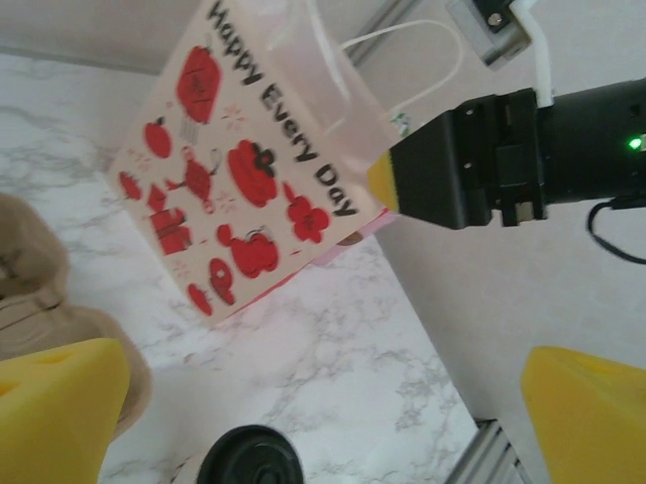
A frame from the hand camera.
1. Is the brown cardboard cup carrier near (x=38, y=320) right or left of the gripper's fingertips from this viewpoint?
left
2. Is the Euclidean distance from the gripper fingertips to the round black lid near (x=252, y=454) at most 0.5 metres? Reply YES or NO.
YES
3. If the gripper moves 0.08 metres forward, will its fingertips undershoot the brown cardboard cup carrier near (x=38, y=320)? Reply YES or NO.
YES
